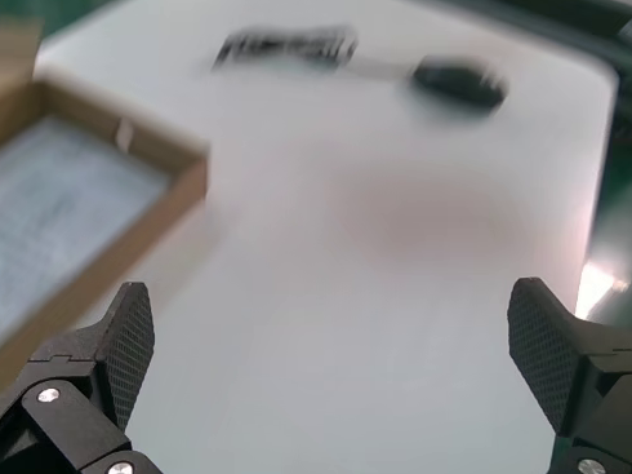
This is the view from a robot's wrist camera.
To fit around the mouse, the fingers should spread 4.7 centimeters.
The estimate for the length of the mouse is 10.3 centimeters.
